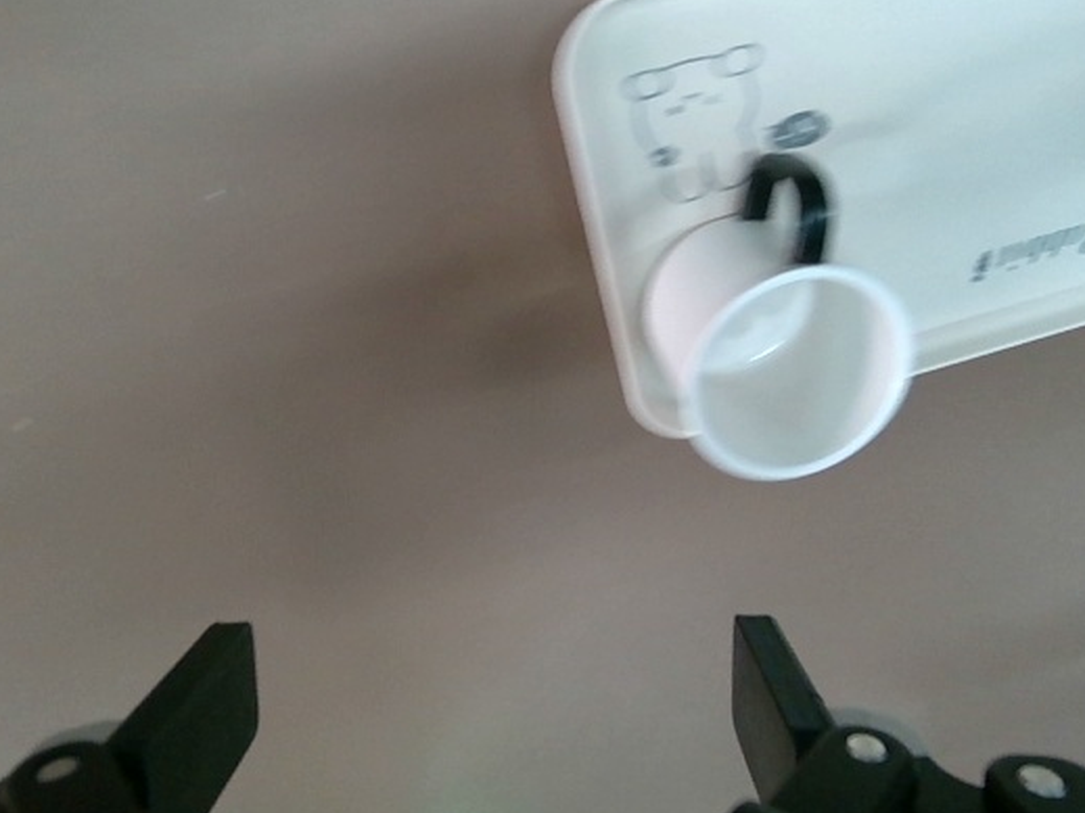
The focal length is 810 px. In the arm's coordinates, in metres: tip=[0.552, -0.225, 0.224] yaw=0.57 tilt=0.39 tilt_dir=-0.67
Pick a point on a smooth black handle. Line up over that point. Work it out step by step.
Smooth black handle: at (778, 166)
Where the gripper would land: (456, 250)
Gap right in the image: about 0.131 m
Gap up in the image: about 0.042 m
Image right, in the arm's axes = (cos(yaw), sin(yaw)) = (cos(0.57), sin(0.57)) = (0.842, 0.540)
Image up, in the arm's axes = (-sin(yaw), cos(yaw)) = (-0.540, 0.842)
Move = gap right * image right + gap up * image up = 0.131 * (0.842, 0.540) + 0.042 * (-0.540, 0.842) = (0.088, 0.106) m
Goal = tip + move = (0.552, -0.225) + (0.088, 0.106) = (0.640, -0.119) m
Length of the move = sqrt(0.088^2 + 0.106^2) = 0.138 m
Lined up already (within 0.02 m)? 0.138 >= 0.02, so no
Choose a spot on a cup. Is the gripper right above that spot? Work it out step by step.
Cup: at (782, 352)
Where the gripper would land: (456, 250)
Gap right in the image: about 0.161 m
Gap up in the image: about -0.066 m
Image right, in the arm's axes = (cos(yaw), sin(yaw)) = (cos(0.57), sin(0.57)) = (0.842, 0.540)
Image up, in the arm's axes = (-sin(yaw), cos(yaw)) = (-0.540, 0.842)
Move = gap right * image right + gap up * image up = 0.161 * (0.842, 0.540) + (-0.066) * (-0.540, 0.842) = (0.171, 0.031) m
Goal = tip + move = (0.552, -0.225) + (0.171, 0.031) = (0.723, -0.194) m
Length of the move = sqrt(0.171^2 + 0.031^2) = 0.174 m
Lined up (within 0.02 m)? 0.174 >= 0.02, so no
